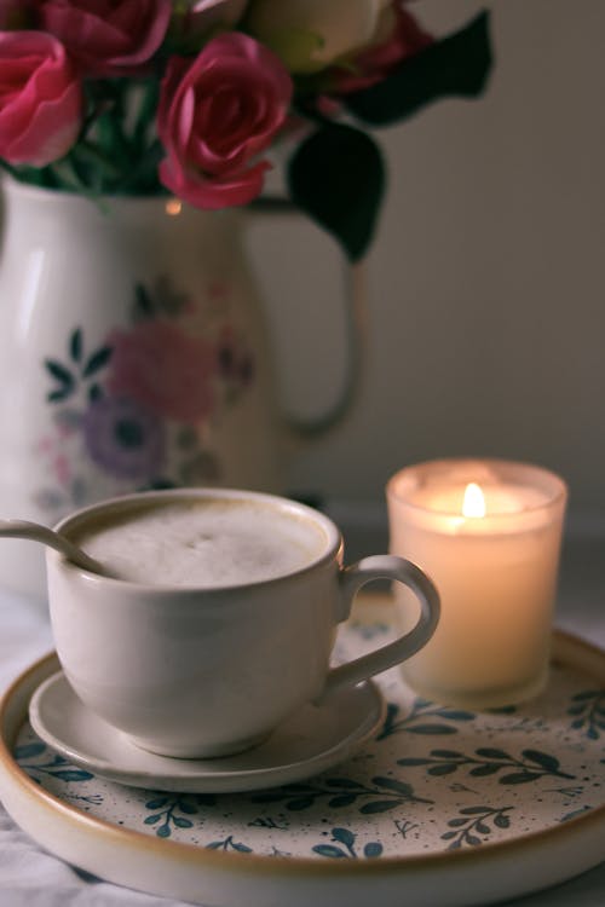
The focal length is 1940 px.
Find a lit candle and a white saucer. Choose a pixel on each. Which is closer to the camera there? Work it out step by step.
Lit candle: at (482, 576), depth ≈ 62.4 cm
White saucer: at (208, 775), depth ≈ 55.0 cm
Depths: 55.0 < 62.4
Closer to the camera: white saucer
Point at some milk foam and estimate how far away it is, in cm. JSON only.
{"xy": [202, 543], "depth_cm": 57.2}
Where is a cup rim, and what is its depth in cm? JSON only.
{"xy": [199, 495], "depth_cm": 60.8}
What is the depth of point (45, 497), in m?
0.707
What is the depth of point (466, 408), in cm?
86.6
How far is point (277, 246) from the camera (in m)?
0.864
